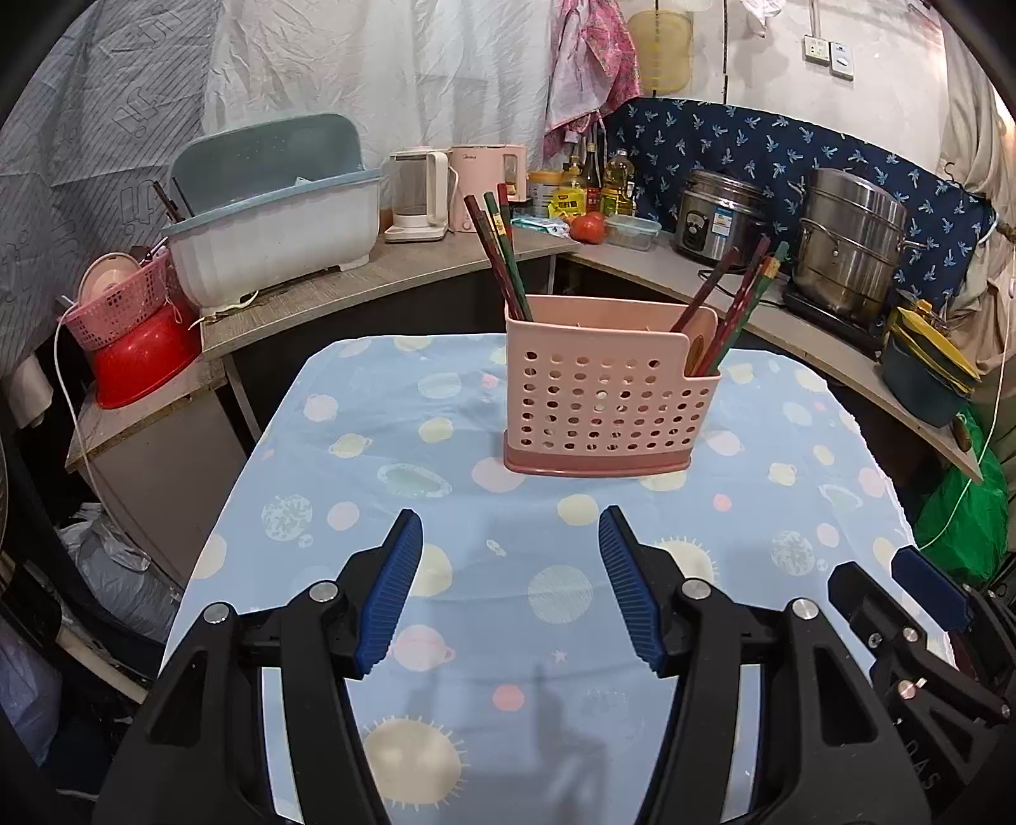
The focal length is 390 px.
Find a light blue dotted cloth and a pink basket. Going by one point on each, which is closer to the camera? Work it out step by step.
Light blue dotted cloth: pixel (513, 703), depth ≈ 19.7 cm
Pink basket: pixel (601, 396), depth ≈ 30.6 cm
Depths: 19.7 < 30.6
Closer: light blue dotted cloth
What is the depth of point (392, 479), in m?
0.344
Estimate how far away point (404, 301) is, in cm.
66.6
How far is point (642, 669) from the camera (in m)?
0.212
